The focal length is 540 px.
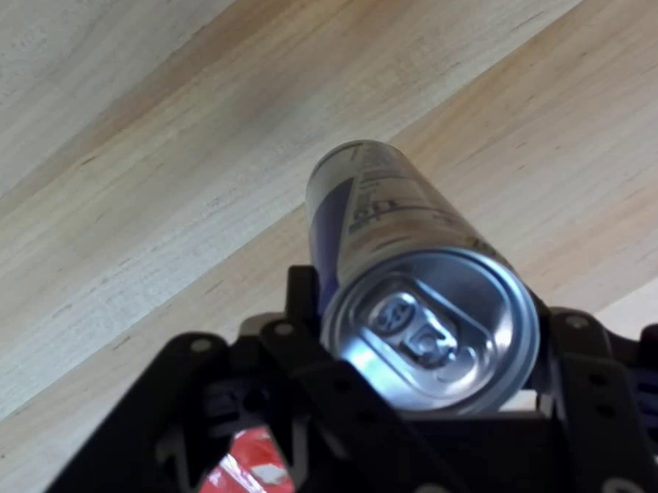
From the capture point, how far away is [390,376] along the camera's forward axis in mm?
137

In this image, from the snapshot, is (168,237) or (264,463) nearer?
(168,237)

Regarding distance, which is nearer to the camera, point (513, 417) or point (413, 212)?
point (513, 417)

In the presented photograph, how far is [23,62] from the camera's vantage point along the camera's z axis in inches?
10.02

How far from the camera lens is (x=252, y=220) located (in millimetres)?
298

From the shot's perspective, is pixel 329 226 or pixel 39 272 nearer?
pixel 329 226

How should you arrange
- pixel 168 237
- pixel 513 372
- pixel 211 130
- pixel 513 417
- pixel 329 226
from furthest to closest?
pixel 168 237
pixel 211 130
pixel 329 226
pixel 513 372
pixel 513 417

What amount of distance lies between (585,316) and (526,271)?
202 mm

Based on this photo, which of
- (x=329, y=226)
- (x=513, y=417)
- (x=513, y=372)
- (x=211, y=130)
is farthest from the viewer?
(x=211, y=130)

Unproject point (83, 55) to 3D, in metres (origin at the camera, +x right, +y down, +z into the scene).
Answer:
(-0.120, -0.094, 0.256)

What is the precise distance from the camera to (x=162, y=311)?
0.315 metres

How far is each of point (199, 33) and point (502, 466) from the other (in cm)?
23.7

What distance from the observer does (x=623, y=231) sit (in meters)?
0.323

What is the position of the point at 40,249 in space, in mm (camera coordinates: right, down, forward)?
(-161, 2, 292)

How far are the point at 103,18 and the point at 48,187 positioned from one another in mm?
93

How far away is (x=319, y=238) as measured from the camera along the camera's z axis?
0.555 feet

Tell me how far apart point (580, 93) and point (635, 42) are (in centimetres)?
3.4

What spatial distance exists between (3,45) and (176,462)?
0.244m

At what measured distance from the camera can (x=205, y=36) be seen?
0.259m

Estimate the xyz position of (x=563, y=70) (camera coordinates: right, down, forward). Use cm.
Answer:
(12.0, -9.0, 28.3)

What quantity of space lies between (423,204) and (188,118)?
0.164 m

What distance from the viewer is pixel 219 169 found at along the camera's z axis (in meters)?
0.285

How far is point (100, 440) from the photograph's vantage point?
0.292ft
